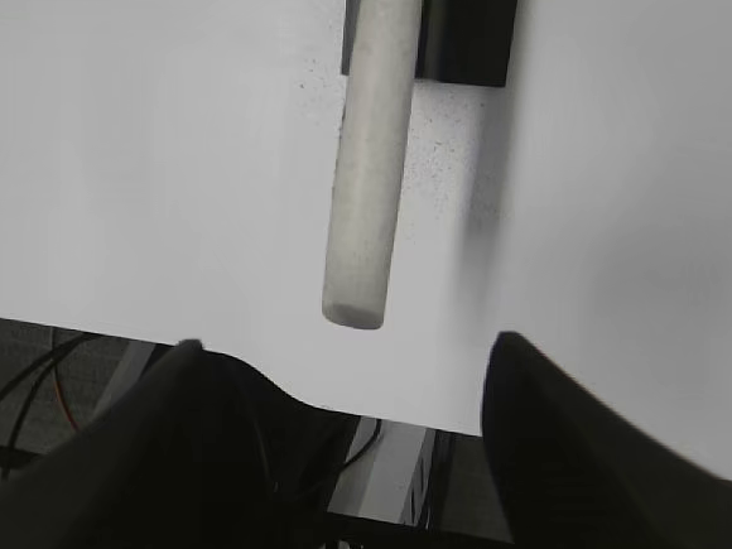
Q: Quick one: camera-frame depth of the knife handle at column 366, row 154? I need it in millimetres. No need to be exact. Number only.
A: 160
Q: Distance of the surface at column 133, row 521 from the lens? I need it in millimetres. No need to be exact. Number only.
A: 82
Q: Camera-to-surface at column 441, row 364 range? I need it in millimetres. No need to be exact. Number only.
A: 336
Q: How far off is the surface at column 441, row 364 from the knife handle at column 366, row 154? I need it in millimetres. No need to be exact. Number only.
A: 197
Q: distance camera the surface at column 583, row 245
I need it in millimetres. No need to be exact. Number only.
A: 305
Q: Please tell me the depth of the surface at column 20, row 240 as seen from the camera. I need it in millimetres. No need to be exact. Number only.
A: 354
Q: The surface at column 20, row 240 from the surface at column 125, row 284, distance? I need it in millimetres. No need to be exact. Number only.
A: 66
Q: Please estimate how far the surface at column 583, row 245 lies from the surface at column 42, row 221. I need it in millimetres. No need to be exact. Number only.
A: 292
